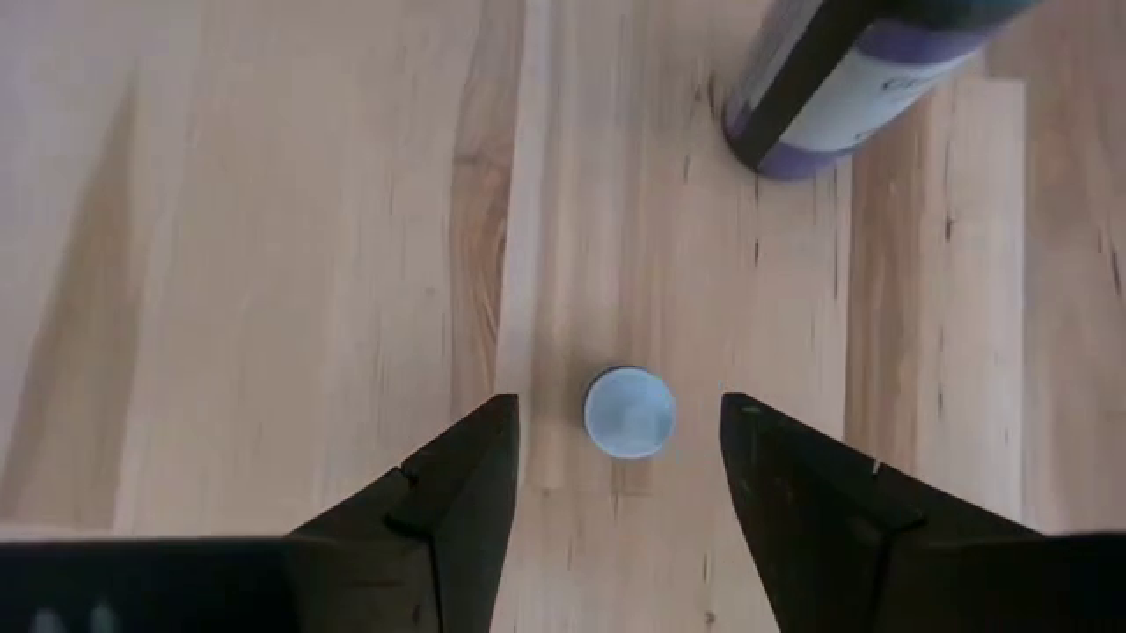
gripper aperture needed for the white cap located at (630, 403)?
Best guess: 1.8 centimetres.
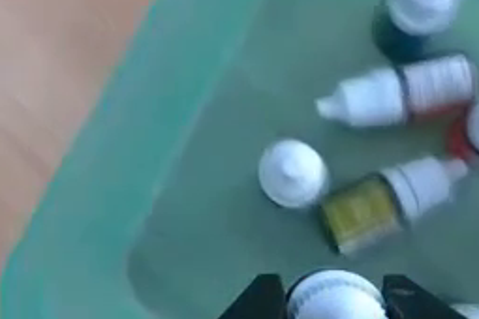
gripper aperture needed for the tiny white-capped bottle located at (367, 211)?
Best guess: 1.8 centimetres.
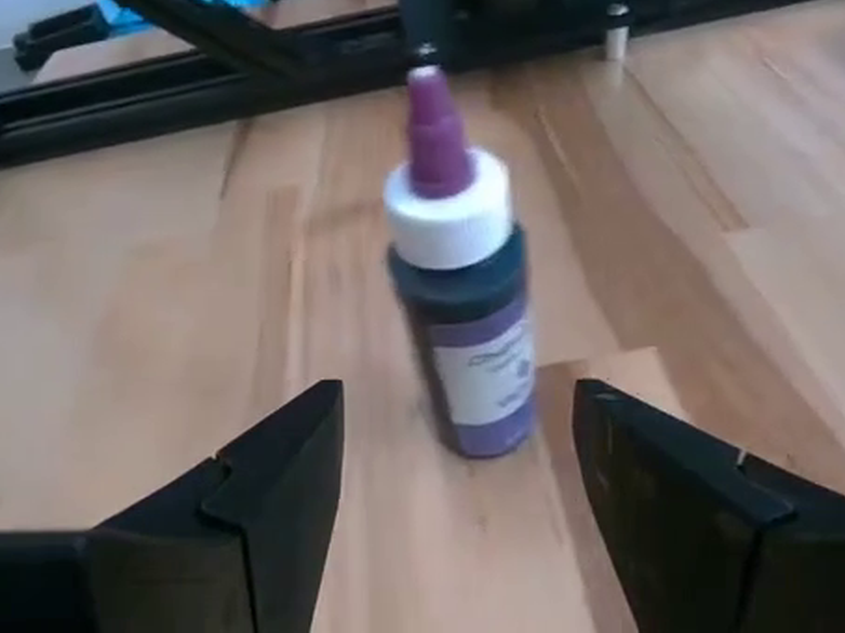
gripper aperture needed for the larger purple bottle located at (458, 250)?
Best guess: 3.2 centimetres.
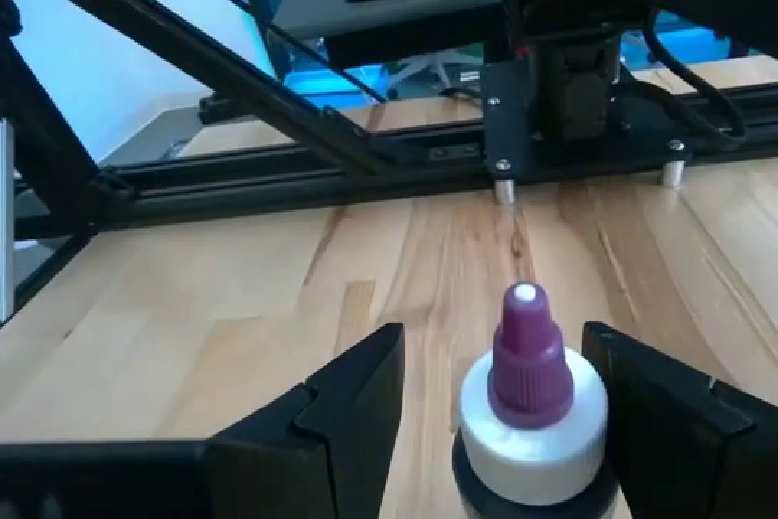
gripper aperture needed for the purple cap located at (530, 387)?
Best guess: 1.2 centimetres.
